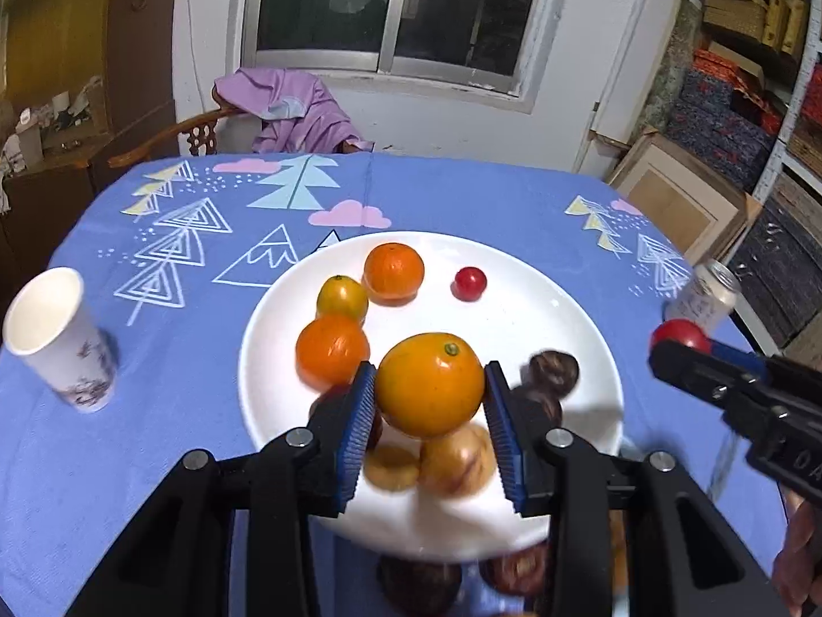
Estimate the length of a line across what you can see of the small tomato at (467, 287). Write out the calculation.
Real size: about 3.0 cm
Opposite edges: (461, 300), (477, 268)
Size in pixels = sqrt((477 - 461)^2 + (300 - 268)^2) = 36 px
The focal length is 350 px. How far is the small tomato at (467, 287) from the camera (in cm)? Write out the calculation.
Depth = focal length * real size / size in pixels = 350 * 3.0 / 36 = 29.2 cm
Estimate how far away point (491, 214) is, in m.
0.42
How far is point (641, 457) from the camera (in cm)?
21.5
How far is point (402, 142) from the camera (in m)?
1.27
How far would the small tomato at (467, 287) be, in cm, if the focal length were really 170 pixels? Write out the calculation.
Depth = focal length * real size / size in pixels = 170 * 3.0 / 36 = 14.2 cm
